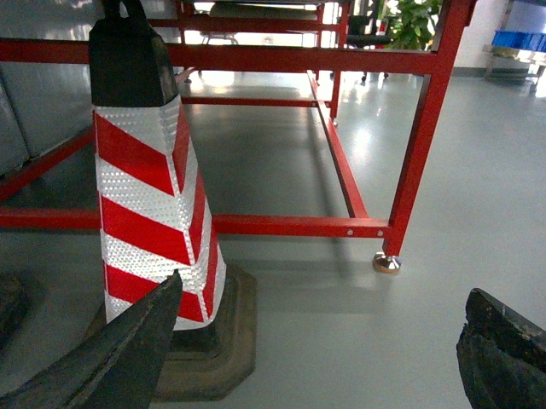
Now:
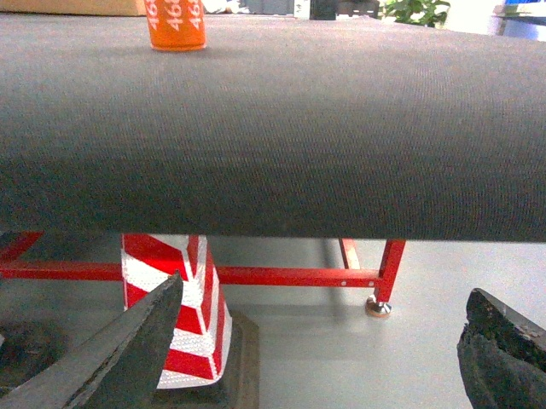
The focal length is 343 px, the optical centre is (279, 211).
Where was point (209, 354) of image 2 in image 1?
[198, 291]
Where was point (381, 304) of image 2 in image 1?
[390, 259]
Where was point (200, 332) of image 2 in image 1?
[187, 262]
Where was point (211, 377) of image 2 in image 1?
[200, 320]
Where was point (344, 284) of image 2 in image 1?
[350, 233]
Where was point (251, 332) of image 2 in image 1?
[247, 283]
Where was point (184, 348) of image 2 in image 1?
hidden
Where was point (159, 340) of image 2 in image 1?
on the gripper
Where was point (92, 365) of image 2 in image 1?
on the gripper
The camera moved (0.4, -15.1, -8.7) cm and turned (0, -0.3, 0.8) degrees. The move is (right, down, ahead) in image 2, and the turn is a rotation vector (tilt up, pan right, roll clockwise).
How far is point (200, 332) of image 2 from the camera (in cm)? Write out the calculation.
Match in image 1: (187, 262)
Lens distortion: small
Without the rotation = (187, 262) rotated by (0, 0.3, -0.8) degrees = (190, 263)
Parallax in y = 263 - 332 = -69 px
Pixels from centre = 263 - 211 = 52 px
Depth = (focal length × move down - pixels from centre × move ahead) / parallax = (343 × (-15.1) - 52 × (-8.7)) / (-69) = (-5179.3 - (-452.4)) / (-69) = -4726.9 / (-69) = 68.5 cm
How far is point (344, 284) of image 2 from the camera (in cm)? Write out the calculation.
Match in image 1: (350, 233)
Lens distortion: small
Without the rotation = (350, 233) rotated by (0, 0.3, -0.8) degrees = (352, 232)
Parallax in y = 232 - 284 = -52 px
Pixels from centre = 232 - 211 = 21 px
Depth = (focal length × move down - pixels from centre × move ahead) / parallax = (343 × (-15.1) - 21 × (-8.7)) / (-52) = (-5179.3 - (-182.7)) / (-52) = -4996.6 / (-52) = 96.1 cm
